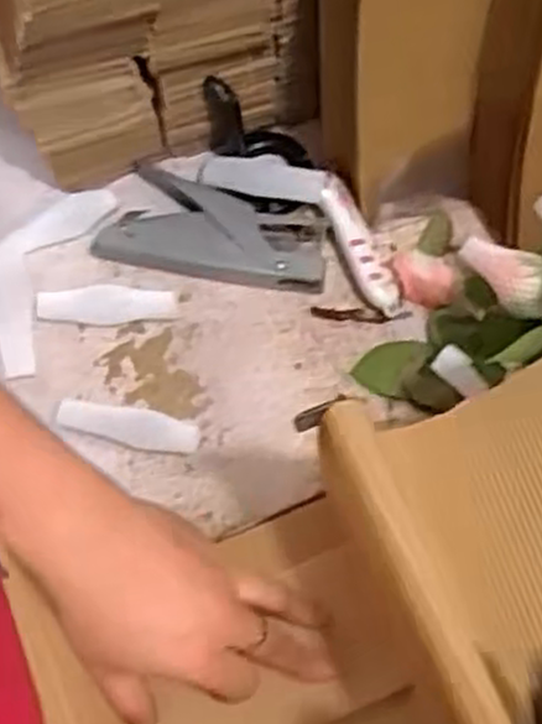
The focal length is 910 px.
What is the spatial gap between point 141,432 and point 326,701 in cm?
20.1

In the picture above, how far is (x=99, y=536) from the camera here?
37.9 centimetres

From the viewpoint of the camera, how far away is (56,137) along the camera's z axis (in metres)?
0.591

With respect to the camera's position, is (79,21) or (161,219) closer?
(79,21)

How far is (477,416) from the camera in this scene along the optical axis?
1.458 feet

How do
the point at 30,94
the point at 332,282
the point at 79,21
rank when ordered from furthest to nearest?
the point at 332,282, the point at 30,94, the point at 79,21

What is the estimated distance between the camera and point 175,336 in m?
0.603

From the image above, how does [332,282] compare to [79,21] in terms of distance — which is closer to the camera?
[79,21]

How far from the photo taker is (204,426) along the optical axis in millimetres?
578

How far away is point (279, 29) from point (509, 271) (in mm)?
216

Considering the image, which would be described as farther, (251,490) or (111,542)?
(251,490)

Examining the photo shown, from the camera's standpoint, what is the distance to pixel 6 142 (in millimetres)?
670

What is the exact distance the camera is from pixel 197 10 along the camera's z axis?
0.535 m

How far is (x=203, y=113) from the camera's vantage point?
61.5 centimetres

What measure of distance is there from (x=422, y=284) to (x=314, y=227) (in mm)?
83

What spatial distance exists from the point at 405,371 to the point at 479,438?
0.144 m

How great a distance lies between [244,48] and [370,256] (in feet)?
0.509

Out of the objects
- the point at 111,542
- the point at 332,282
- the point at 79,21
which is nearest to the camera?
the point at 111,542

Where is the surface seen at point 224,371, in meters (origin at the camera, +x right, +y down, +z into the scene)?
(-0.029, 0.007, 0.591)

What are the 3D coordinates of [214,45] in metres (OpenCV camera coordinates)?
(-0.034, -0.196, 0.568)

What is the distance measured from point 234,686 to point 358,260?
0.294 m

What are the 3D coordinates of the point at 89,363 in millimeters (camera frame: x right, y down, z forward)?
(-117, 1, 596)

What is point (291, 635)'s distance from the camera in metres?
0.444
